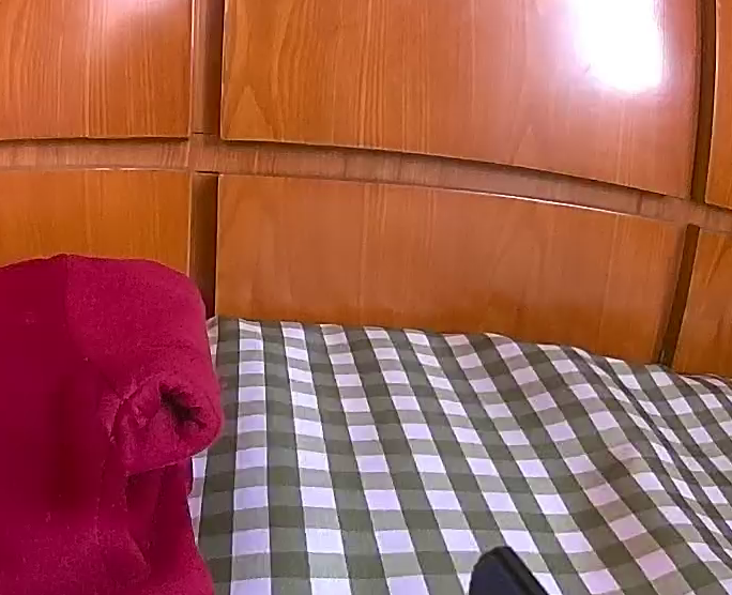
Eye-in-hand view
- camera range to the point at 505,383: 0.394 metres
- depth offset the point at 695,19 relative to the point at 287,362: 0.070 metres
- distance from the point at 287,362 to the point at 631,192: 0.303 metres
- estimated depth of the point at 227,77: 0.412 metres
